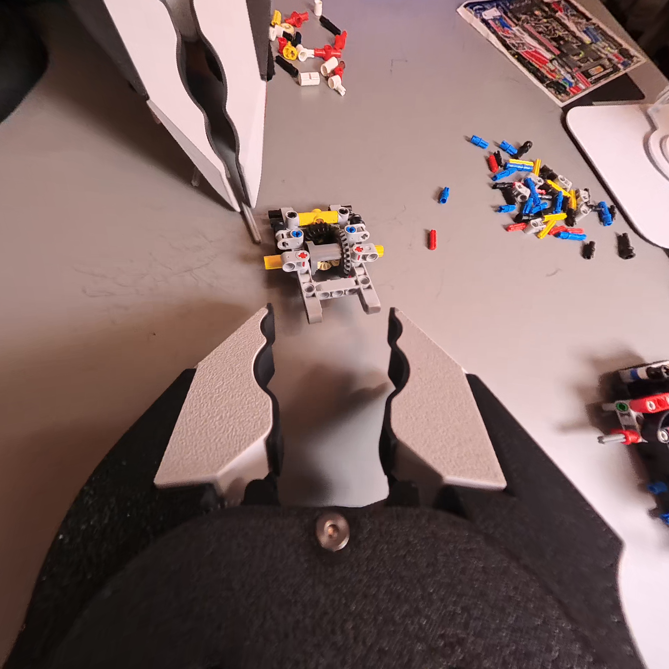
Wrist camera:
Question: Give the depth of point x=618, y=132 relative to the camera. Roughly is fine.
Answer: 28 cm

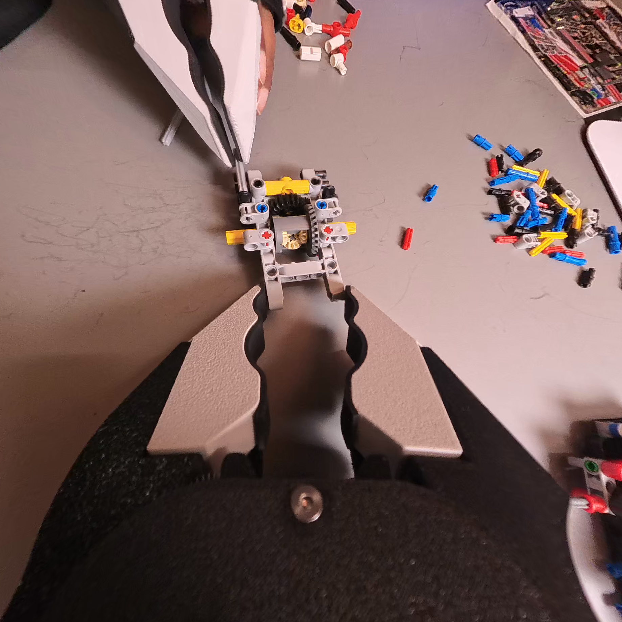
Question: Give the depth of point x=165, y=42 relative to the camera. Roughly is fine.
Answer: 13 cm

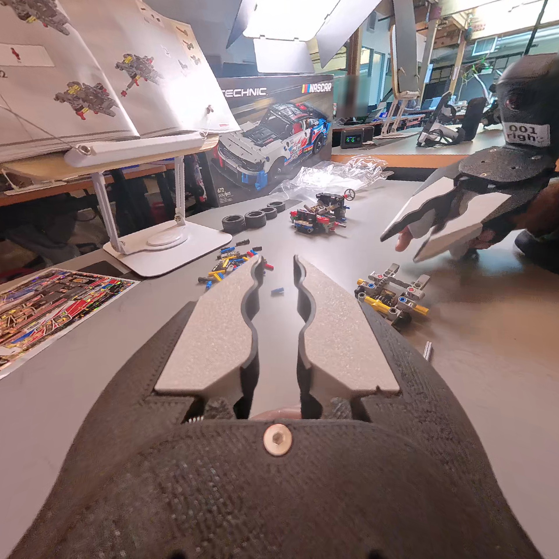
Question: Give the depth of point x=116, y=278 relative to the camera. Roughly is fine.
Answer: 35 cm

